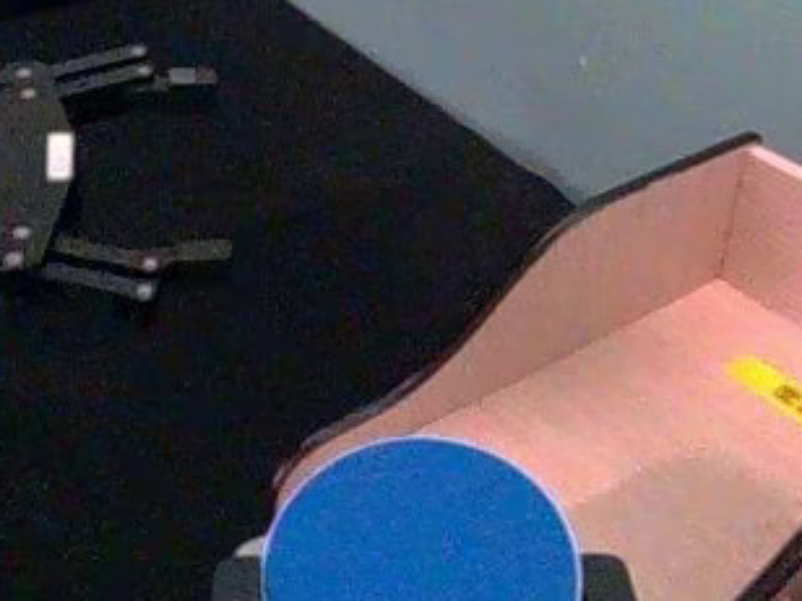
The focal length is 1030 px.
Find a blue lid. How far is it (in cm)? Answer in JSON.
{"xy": [423, 571], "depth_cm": 14.9}
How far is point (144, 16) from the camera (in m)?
0.783
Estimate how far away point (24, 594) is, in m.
0.363
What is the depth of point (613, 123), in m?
0.520
